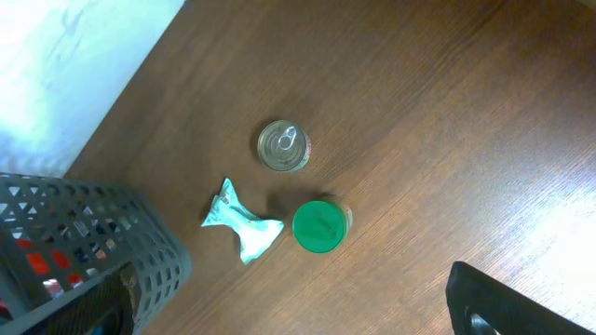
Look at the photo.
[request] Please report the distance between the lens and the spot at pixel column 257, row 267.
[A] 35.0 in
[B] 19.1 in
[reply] [B]
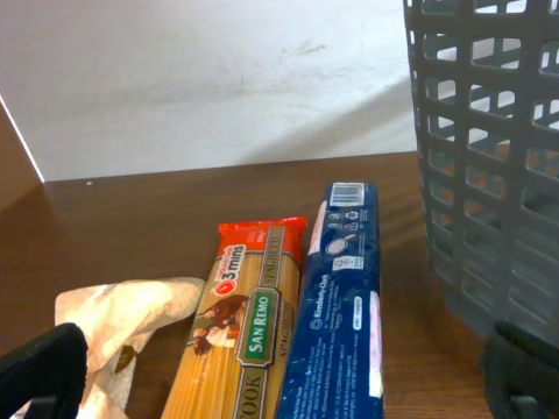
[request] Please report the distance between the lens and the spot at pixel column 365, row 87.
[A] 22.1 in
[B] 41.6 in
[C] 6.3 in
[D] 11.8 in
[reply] [A]
